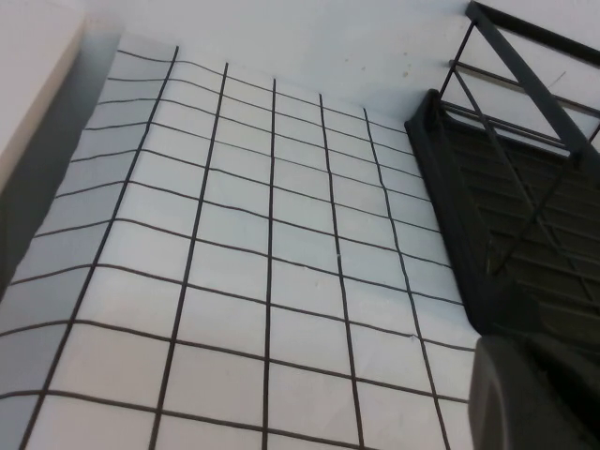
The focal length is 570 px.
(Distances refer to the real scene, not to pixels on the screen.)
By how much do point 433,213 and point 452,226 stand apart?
0.107 feet

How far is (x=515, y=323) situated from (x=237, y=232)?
0.628 feet

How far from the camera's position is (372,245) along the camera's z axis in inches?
16.80

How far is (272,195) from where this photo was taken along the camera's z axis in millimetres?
430

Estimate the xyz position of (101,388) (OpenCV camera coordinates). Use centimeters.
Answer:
(-9.1, 7.2, 26.0)

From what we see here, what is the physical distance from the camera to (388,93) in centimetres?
61.5

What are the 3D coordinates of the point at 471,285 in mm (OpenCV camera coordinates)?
(121, 40, 411)

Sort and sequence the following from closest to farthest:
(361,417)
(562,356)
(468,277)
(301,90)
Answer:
(562,356) → (361,417) → (468,277) → (301,90)

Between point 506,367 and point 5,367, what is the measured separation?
0.757ft

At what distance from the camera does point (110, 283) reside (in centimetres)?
30.9

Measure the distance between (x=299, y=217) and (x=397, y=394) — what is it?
15.3 centimetres

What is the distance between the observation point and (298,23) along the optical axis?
0.564m

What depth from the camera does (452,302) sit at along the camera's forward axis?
40.6cm

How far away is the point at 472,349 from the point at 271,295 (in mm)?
139

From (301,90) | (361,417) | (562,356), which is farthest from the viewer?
(301,90)

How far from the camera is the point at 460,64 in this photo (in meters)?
0.599

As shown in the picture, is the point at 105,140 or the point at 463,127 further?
the point at 463,127

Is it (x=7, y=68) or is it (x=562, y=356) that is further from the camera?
(x=7, y=68)

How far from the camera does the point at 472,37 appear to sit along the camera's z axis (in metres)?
0.581

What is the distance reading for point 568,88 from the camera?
61.5 cm

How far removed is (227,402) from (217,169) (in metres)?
0.203

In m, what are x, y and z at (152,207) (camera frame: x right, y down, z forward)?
(-0.097, -0.015, 0.370)
